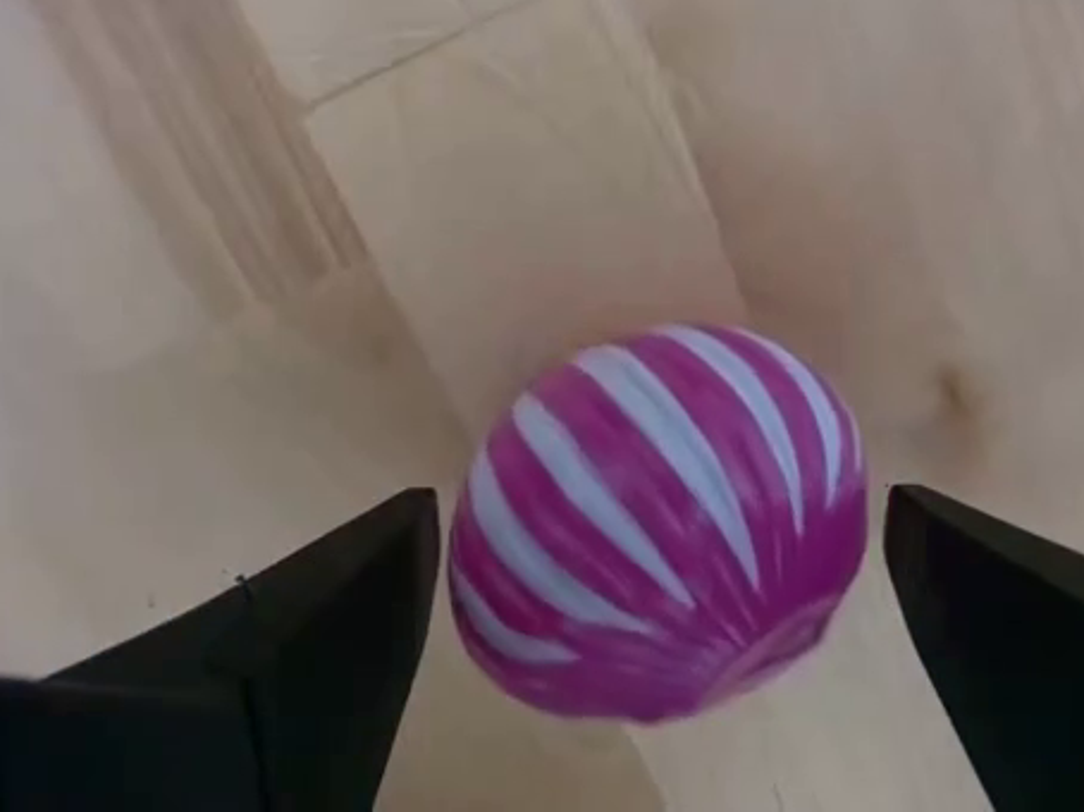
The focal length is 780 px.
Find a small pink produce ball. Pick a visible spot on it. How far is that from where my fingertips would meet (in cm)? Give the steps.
Where the fingertips would meet: pixel (661, 518), depth ~ 10.9 cm
Small pink produce ball: pixel (660, 533), depth ~ 8.5 cm
Forward = object depth - fingertip depth = 8.5 - 10.9 = -2.4 cm
Right of the fingertips ~ -0.2 cm
Down from the fingertips ~ -0.2 cm
Straight-line distance = sqrt(forward**2 + right**2 + down**2) = sqrt((-2.4)**2 + (-0.2)**2 + (-0.2)**2) = 2.4 cm
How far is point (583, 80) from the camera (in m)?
0.104
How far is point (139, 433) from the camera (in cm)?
12.1
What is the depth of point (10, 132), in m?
0.104
